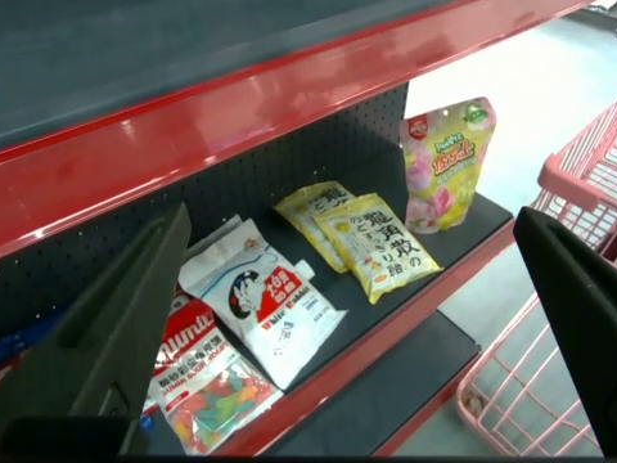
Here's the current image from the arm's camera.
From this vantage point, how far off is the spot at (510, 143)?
Seen from the camera, the spot at (510, 143) lies at a depth of 189.4cm.
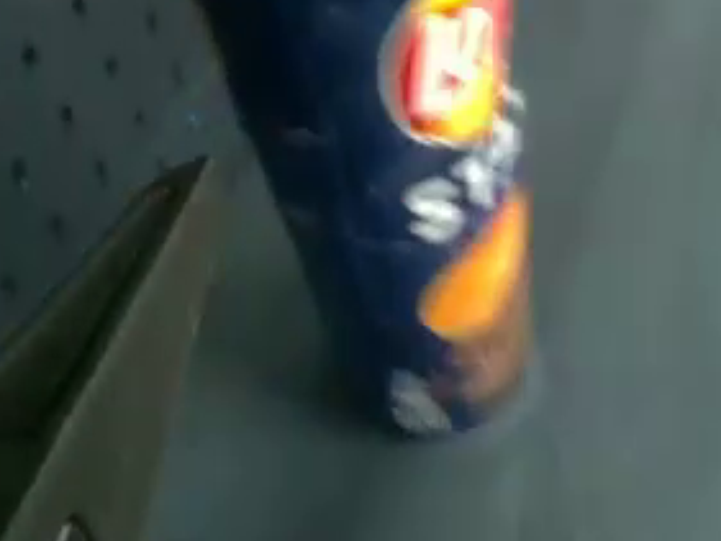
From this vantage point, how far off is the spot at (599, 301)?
Seen from the camera, the spot at (599, 301) lies at a depth of 29.7cm.
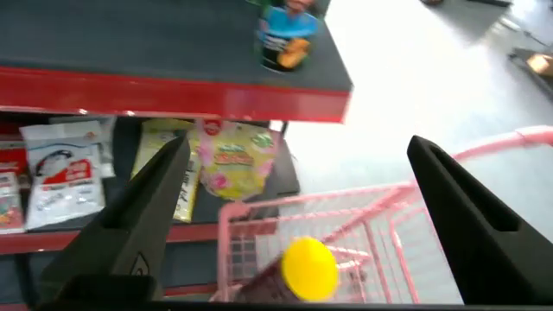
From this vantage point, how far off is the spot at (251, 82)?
Seen from the camera, the spot at (251, 82) lies at a depth of 29.6cm.
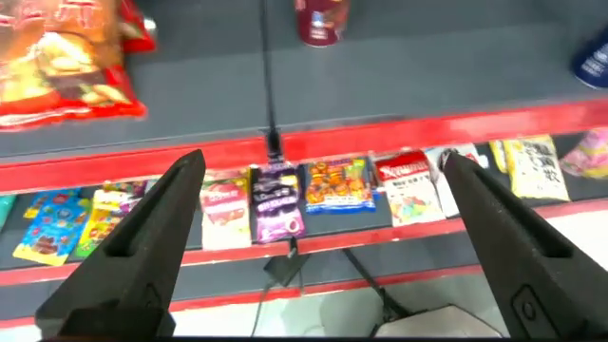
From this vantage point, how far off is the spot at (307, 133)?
Seen from the camera, the spot at (307, 133) lies at a depth of 35.3cm.
